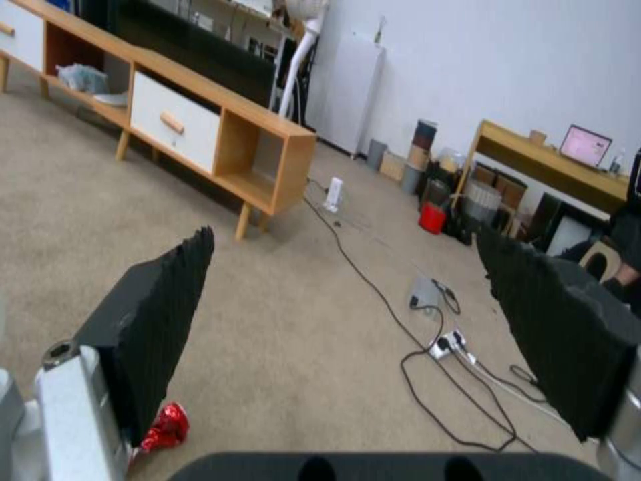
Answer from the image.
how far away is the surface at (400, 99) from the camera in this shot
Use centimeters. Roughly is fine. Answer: About 406 cm from the camera.
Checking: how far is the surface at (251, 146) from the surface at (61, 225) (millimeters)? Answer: I'd say 784 mm.
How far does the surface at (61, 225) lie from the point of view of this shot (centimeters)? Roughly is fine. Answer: I'd estimate 103 cm.
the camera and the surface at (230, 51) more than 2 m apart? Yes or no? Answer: no
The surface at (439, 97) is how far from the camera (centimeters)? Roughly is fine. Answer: Looks like 393 cm.
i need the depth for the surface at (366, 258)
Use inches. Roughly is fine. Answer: I'd say 69 in.
